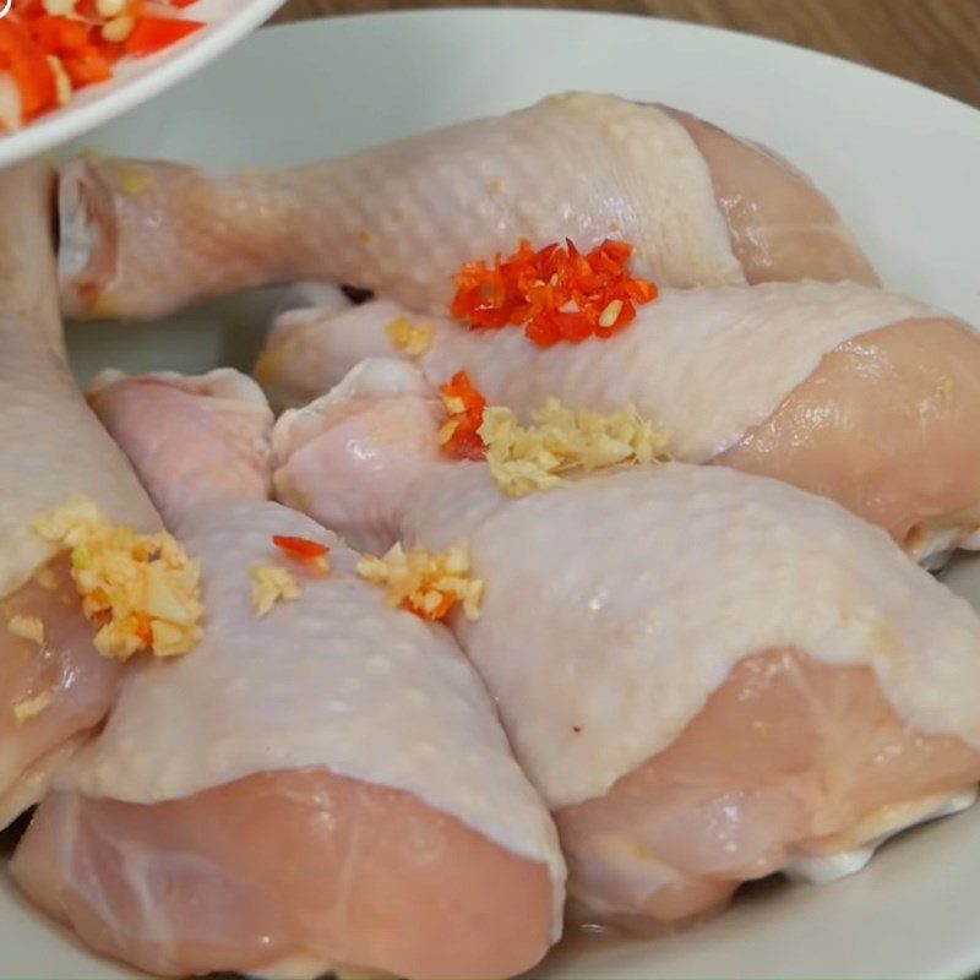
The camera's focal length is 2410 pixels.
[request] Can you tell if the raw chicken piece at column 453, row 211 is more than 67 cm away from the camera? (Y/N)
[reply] N
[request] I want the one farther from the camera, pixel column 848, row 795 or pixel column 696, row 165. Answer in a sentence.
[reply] Pixel column 696, row 165 is further away.
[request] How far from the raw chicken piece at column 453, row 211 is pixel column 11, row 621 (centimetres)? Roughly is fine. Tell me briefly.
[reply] approx 11 cm
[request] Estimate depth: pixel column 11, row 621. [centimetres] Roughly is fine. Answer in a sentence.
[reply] The camera is 34 cm from pixel column 11, row 621.
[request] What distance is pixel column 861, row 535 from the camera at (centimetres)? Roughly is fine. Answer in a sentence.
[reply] It's about 35 cm away.
